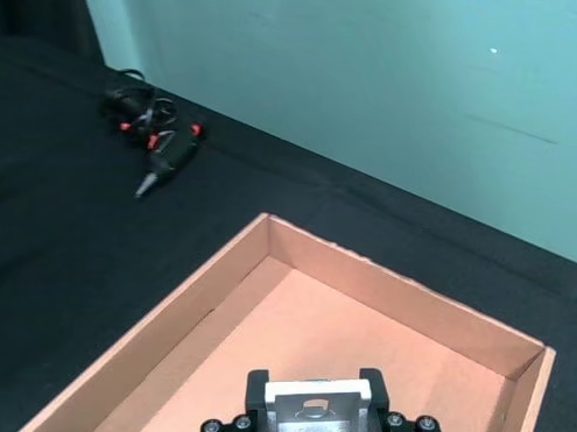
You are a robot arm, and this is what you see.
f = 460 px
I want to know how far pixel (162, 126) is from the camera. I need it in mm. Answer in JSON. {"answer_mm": 431}
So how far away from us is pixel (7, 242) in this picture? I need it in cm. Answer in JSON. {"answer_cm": 35.6}
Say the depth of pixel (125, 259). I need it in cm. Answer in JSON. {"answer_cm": 34.9}
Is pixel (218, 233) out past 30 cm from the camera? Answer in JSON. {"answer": true}
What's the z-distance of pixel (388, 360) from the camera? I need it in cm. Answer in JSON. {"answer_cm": 28.9}
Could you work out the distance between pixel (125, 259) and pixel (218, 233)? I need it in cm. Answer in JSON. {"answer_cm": 7.5}
